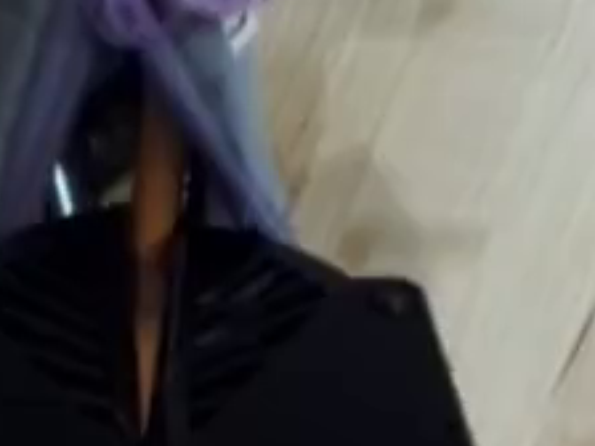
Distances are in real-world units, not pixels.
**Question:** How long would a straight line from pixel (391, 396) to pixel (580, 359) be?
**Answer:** Roughly 9.0 in in a straight line.

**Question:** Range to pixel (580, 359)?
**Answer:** Close to 13.6 in.

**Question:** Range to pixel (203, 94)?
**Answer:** It's 7.2 in away.

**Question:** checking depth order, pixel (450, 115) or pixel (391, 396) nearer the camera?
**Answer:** Pixel (391, 396) is in front.

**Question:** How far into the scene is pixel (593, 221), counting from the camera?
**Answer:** 12.8 in or so.

